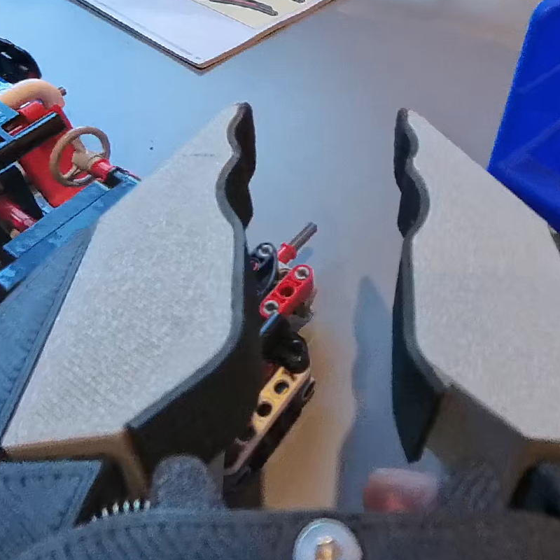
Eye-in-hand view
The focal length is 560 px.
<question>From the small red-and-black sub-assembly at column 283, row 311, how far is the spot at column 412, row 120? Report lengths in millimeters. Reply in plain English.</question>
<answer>Approximately 83 mm.</answer>
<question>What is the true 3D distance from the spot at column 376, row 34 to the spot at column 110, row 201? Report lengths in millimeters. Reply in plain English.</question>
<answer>About 224 mm.</answer>
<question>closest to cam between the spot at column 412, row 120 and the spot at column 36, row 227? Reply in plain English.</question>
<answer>Going with the spot at column 412, row 120.</answer>
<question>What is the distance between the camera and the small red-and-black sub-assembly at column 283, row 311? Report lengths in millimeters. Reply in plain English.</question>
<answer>About 184 mm.</answer>
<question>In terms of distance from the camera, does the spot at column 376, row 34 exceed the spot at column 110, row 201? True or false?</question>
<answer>true</answer>
